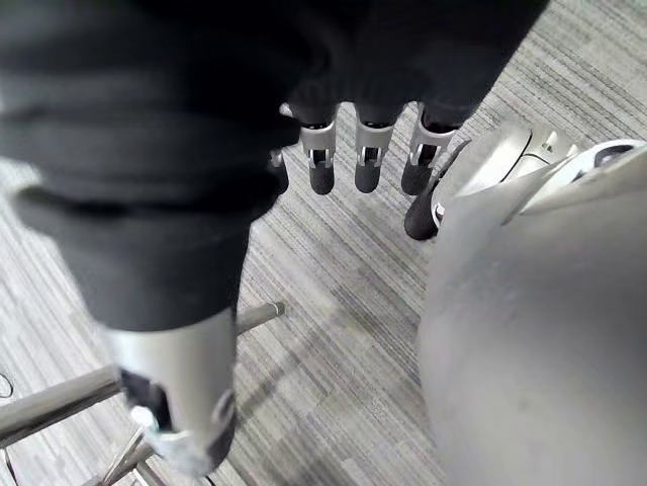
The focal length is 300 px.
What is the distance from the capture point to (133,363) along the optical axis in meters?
0.083

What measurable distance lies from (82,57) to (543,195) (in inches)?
7.37

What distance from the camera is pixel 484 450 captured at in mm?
100

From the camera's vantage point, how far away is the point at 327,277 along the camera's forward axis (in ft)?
2.141

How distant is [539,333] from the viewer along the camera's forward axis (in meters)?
0.100

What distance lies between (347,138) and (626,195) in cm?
55.8

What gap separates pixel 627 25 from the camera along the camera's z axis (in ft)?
1.482

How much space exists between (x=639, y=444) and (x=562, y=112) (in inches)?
23.79

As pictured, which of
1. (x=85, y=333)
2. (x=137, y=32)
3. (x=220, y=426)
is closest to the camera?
(x=137, y=32)

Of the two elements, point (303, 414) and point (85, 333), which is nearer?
point (303, 414)

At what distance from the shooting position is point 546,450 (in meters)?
0.080

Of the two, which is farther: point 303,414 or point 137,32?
point 303,414

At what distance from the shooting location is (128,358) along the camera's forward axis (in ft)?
0.268

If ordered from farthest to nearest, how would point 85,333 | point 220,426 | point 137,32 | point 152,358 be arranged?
1. point 85,333
2. point 220,426
3. point 152,358
4. point 137,32

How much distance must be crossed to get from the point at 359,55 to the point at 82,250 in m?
0.068

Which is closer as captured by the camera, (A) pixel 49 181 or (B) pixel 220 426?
(A) pixel 49 181

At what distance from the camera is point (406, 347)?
0.608 m

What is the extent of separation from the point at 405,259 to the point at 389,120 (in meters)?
0.503

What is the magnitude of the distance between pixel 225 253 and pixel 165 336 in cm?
2.9

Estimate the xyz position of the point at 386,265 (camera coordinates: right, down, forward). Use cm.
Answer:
(14.1, 2.3, 61.1)

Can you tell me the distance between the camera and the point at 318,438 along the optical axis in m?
0.681

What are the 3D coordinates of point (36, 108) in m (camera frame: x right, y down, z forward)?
(-0.040, -0.021, 0.043)

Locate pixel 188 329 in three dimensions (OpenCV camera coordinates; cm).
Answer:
(-3.3, 2.0, 8.0)
